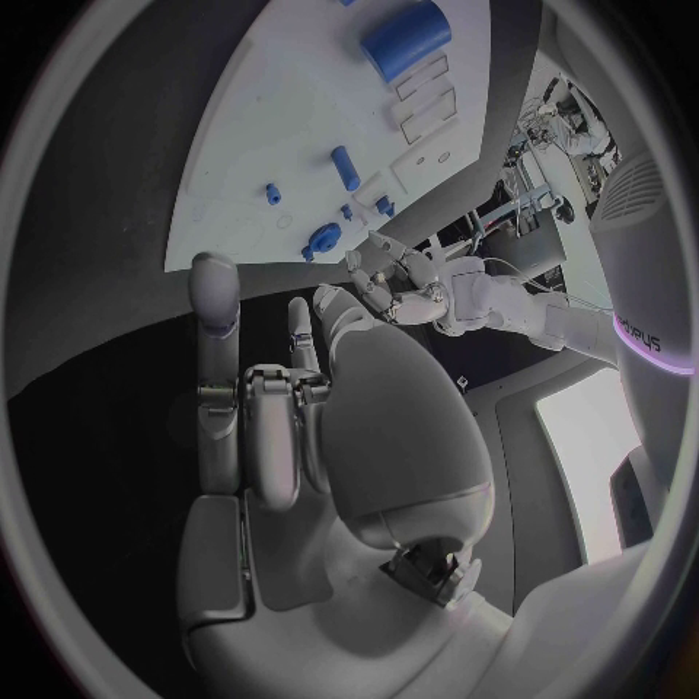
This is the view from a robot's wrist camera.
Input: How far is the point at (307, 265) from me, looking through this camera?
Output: I'd estimate 43.6 centimeters.
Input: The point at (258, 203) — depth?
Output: Somewhere near 17.2 centimeters.
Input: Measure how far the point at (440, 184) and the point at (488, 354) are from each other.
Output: Looks like 266.9 centimeters.
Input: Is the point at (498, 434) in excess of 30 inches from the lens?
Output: yes
